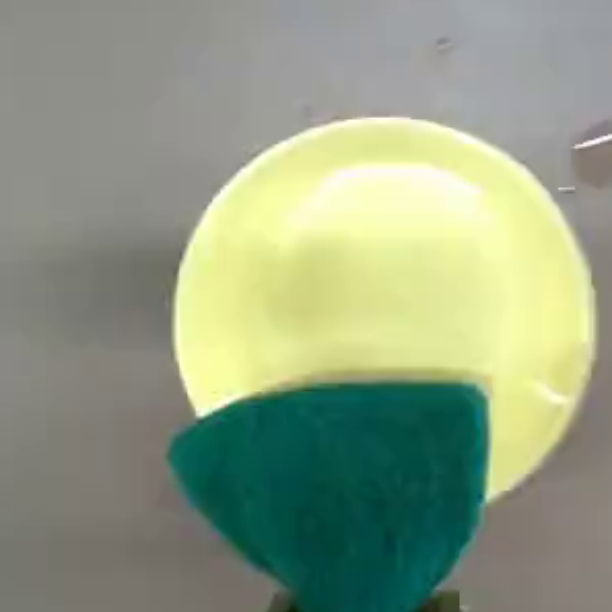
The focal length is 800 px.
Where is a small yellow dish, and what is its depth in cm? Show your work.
Position in the image: (417, 211)
Edges: (194, 233), (592, 348)
Size in pixels = sqrt((592 - 194)^2 + (348 - 233)^2) = 414 px
Physical size ≈ 11.7 cm
Depth = focal length * physical size / size in pixels = 800 * 11.7 / 414 = 22.6 cm
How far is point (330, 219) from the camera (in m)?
0.240
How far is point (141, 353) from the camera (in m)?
0.274
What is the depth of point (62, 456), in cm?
28.3
